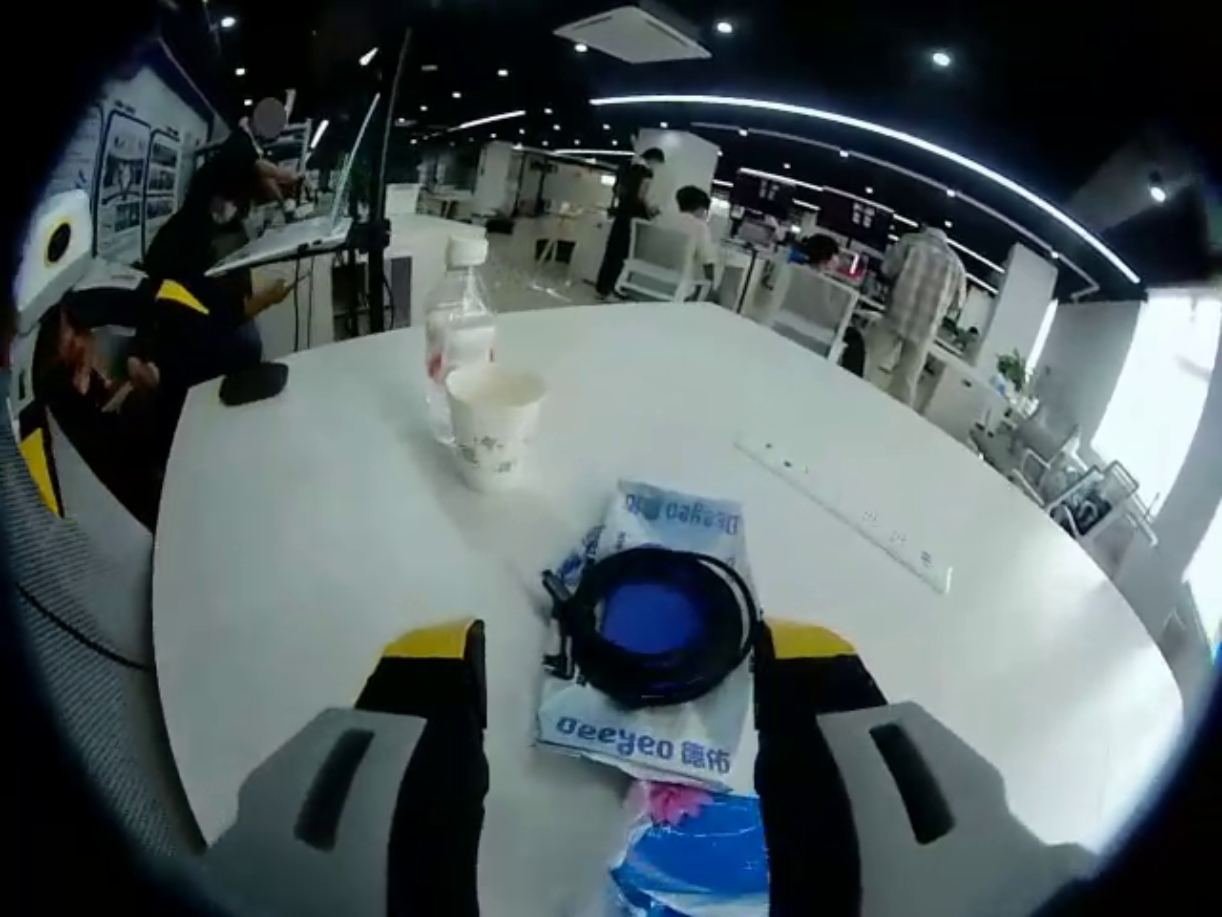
> Sanity check: how long is the paper cup really, in mm?
91 mm
> Say the depth of the paper cup. Use mm.
268 mm
> Measure how far the white power strip at (x=770, y=453) and the paper cup at (x=493, y=400) are from each other. Use mm.
311 mm
